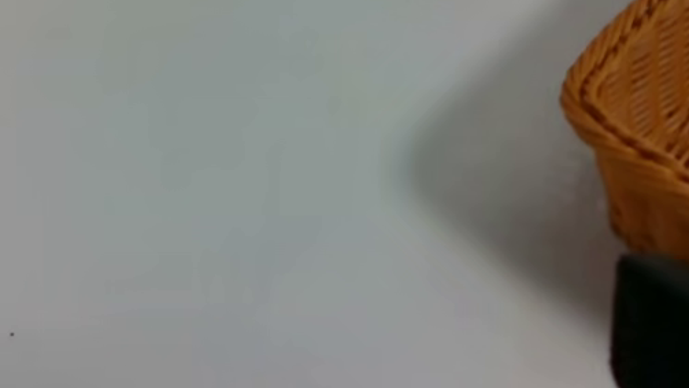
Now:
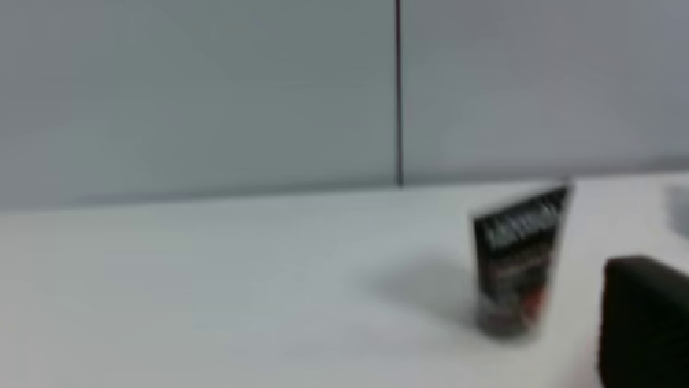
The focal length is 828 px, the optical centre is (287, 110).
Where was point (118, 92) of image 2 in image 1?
out of view
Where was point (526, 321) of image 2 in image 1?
out of view
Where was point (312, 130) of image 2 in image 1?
out of view
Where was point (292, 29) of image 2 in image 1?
out of view
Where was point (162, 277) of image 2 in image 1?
out of view
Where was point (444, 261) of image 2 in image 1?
out of view
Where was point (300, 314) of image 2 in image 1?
out of view
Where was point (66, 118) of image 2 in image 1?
out of view
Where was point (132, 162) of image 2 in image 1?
out of view
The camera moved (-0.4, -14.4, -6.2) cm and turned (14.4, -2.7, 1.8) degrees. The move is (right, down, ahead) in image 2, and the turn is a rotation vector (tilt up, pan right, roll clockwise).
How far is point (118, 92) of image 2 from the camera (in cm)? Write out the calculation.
Same point in image 1: out of view, so can't triangulate
Depth by eye ≈ 72.8 cm
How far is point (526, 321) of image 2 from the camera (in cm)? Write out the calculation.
Same point in image 1: out of view, so can't triangulate
Depth by eye ≈ 63.1 cm
